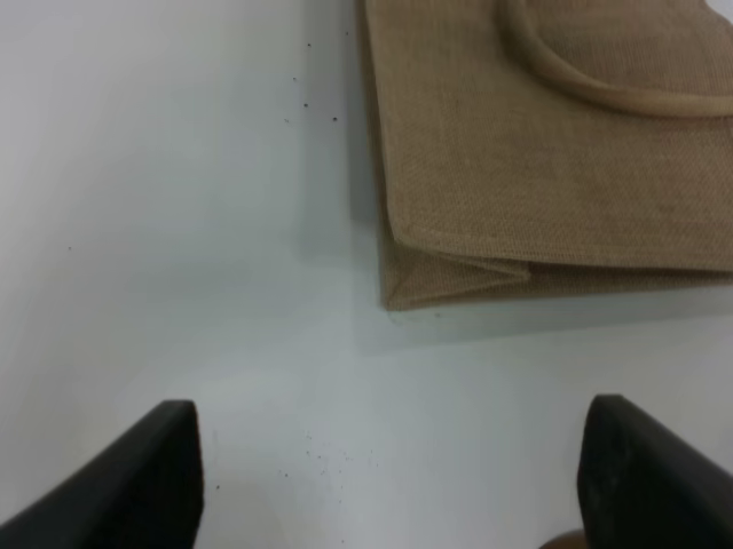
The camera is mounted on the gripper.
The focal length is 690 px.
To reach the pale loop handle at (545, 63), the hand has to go right.
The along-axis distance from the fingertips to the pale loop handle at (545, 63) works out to 35.2 cm.
